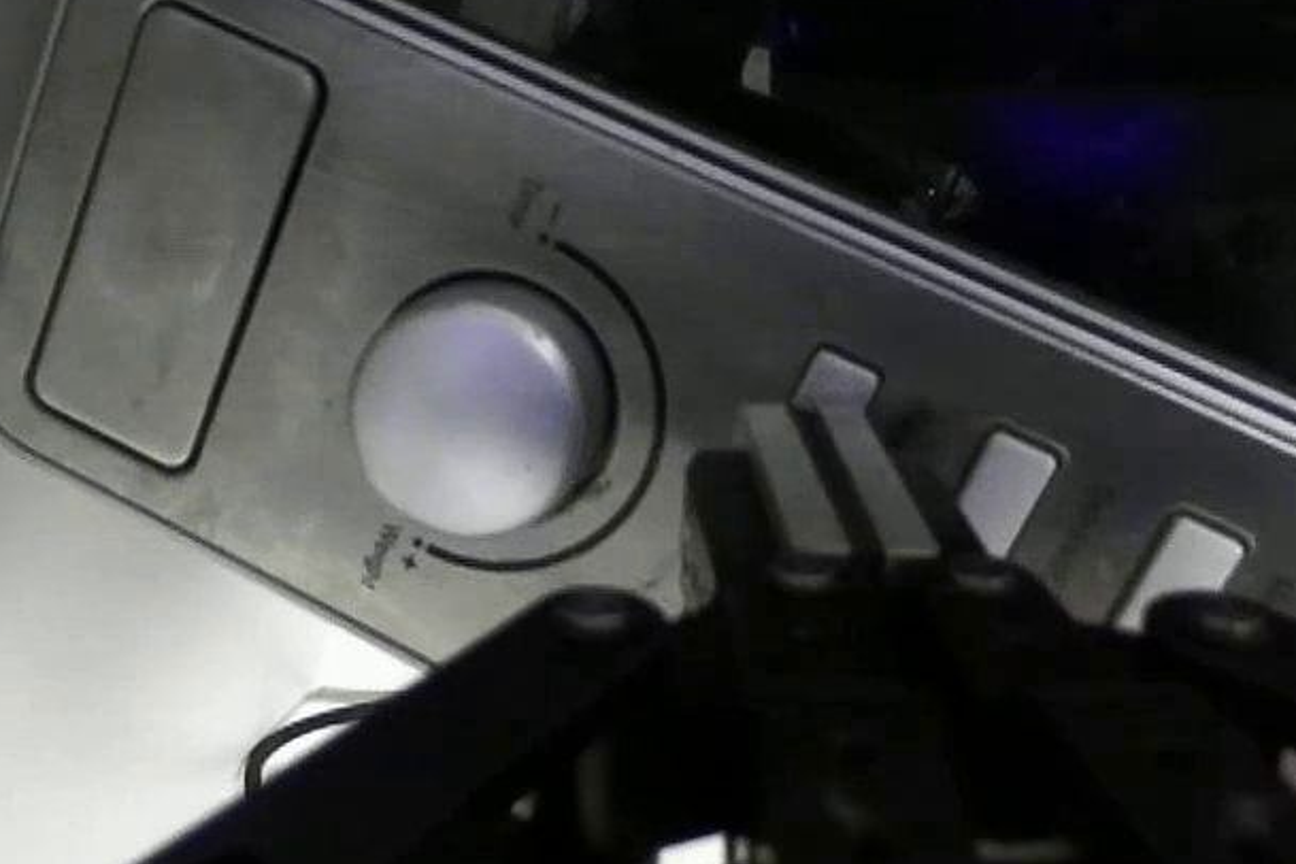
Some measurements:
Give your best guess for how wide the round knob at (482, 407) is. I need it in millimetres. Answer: 33
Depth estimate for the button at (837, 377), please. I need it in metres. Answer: 0.184
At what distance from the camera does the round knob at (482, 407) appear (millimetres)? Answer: 189
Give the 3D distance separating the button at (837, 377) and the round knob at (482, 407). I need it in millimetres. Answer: 43
